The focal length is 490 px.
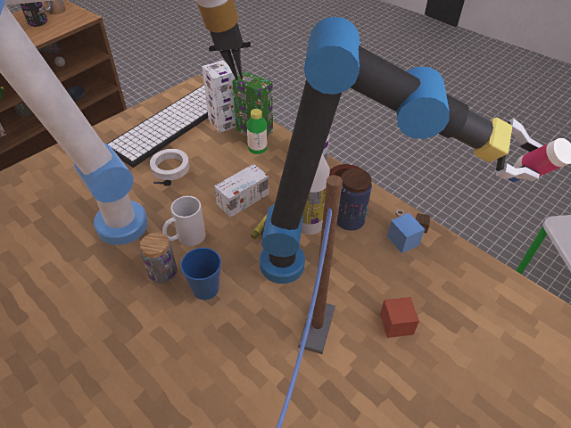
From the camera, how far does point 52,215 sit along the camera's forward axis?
1262mm

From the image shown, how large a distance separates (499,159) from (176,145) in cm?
93.1

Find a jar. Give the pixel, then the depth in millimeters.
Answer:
(354, 199), 1148 millimeters

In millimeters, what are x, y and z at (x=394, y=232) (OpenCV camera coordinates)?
(264, 44, 1186)

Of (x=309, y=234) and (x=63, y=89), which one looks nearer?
(x=63, y=89)

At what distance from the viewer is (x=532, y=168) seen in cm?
84.1

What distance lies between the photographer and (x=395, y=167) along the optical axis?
2.725 metres

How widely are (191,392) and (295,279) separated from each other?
1.095 ft

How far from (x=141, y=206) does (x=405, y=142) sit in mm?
1988

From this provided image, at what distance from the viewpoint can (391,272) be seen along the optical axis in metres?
1.154

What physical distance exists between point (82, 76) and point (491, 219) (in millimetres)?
2130

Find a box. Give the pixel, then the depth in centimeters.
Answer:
(252,99), 137.8 centimeters

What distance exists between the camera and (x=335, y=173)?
131.9cm

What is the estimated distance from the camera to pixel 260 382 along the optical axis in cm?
97.1

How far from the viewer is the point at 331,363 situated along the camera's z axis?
39.37 inches

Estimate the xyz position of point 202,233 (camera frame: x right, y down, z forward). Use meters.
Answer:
(-0.202, 0.046, 1.192)

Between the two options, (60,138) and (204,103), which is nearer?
(60,138)

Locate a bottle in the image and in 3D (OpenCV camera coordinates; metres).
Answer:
(257, 133), at (-0.078, -0.225, 1.374)

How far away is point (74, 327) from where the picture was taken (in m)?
1.047

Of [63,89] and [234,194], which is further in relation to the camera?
[234,194]
